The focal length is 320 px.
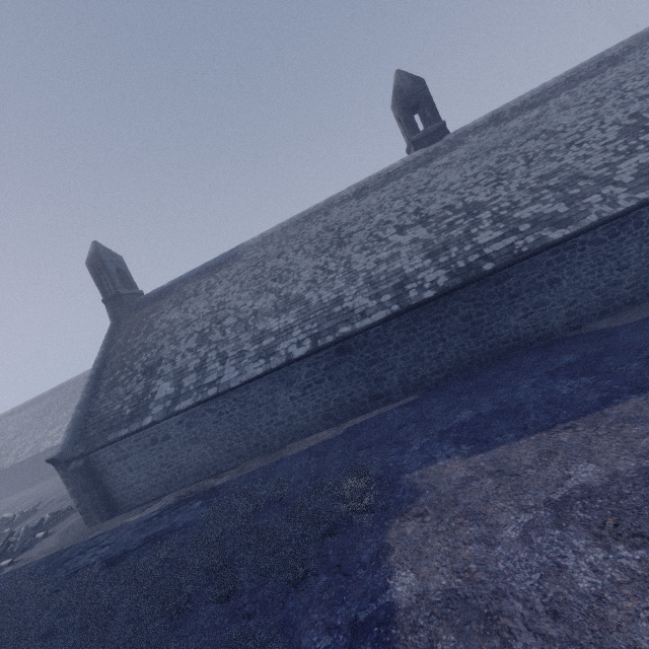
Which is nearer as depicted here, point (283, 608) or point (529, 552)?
point (529, 552)

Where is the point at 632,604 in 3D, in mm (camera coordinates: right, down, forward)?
(3158, 2877, 3330)

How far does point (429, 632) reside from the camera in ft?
12.9

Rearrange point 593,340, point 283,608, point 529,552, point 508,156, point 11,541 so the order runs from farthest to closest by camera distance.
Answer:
point 11,541 → point 508,156 → point 593,340 → point 283,608 → point 529,552

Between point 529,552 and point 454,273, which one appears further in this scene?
point 454,273

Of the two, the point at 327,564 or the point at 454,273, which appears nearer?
the point at 327,564

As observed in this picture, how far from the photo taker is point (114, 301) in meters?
18.5

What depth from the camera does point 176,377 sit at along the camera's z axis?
13469 mm

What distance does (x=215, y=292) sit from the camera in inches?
632

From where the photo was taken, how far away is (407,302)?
10836 mm

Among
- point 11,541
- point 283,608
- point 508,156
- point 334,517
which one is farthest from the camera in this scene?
point 11,541

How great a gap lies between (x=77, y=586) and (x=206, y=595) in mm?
4830

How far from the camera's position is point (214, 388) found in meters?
12.2

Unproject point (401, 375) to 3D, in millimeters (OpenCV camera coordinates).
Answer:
(2643, 1768, 11203)

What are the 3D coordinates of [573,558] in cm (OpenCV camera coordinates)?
(307, 288, 400)

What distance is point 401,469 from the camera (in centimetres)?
741

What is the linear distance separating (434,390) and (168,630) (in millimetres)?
8714

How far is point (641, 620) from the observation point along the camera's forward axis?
10.5 ft

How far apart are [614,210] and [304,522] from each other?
39.6ft

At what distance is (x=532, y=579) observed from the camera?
397 centimetres

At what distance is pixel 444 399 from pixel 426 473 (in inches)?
136

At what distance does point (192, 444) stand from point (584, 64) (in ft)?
78.1

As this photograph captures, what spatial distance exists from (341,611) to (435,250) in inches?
412
